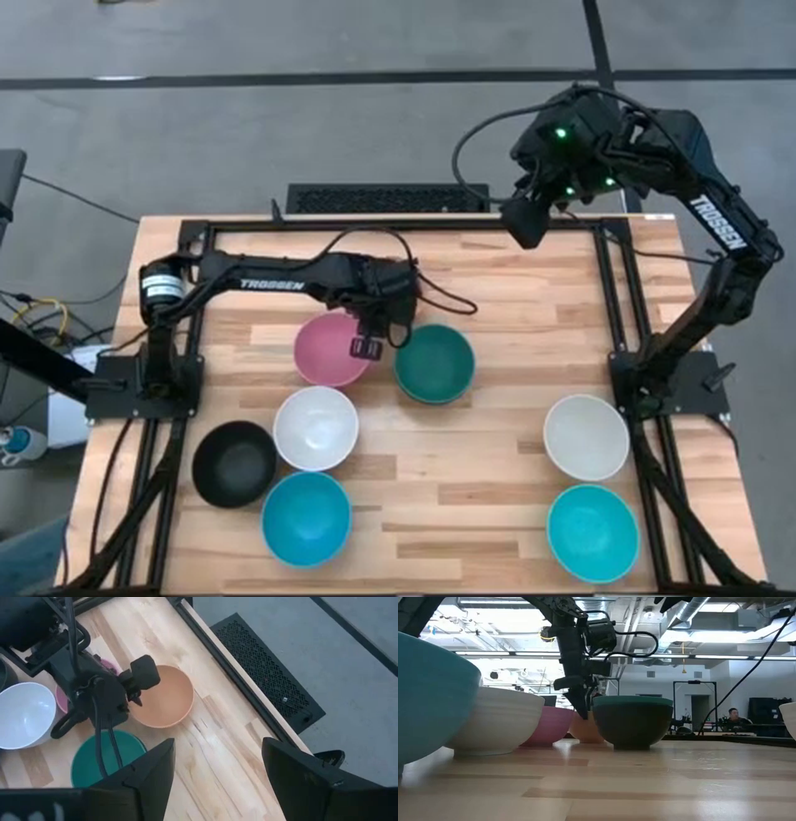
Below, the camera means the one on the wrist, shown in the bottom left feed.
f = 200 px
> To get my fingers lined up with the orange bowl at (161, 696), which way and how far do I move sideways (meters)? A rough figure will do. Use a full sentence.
To be in line with the orange bowl at (161, 696), the fingertips should slide 0.11 meters to the left.
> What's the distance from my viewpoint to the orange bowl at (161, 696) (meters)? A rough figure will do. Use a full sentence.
The depth at the orange bowl at (161, 696) is 0.52 meters.
